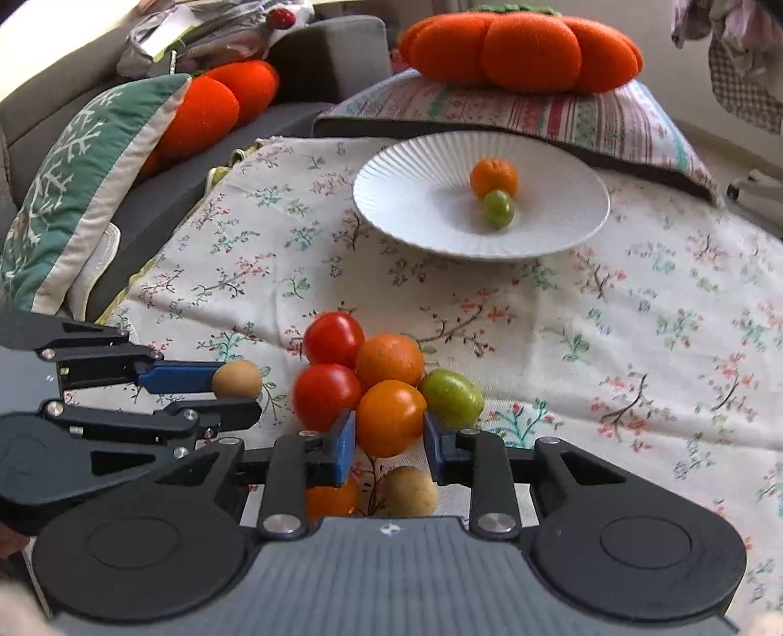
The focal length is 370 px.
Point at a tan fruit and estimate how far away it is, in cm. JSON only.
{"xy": [409, 494], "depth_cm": 15.2}
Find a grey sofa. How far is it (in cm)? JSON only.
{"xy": [333, 54], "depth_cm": 50.5}
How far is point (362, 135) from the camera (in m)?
0.443
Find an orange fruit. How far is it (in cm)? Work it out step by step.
Location: (389, 360)
Endpoints: (355, 363), (422, 358)
Size in the image = √((422 − 355)² + (363 − 358)²) = 67 px
True size ≈ 3.6 cm
Depth = focal length × true size / size in the image = 370 × 3.6 / 67 = 19.9 cm
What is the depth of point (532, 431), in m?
0.173
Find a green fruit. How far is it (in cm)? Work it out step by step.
Location: (451, 399)
Endpoints: (424, 376), (476, 420)
Size in the image = √((476 − 424)² + (420 − 376)²) = 68 px
True size ≈ 3.5 cm
Depth = focal length × true size / size in the image = 370 × 3.5 / 68 = 19.0 cm
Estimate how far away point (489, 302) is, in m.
0.235
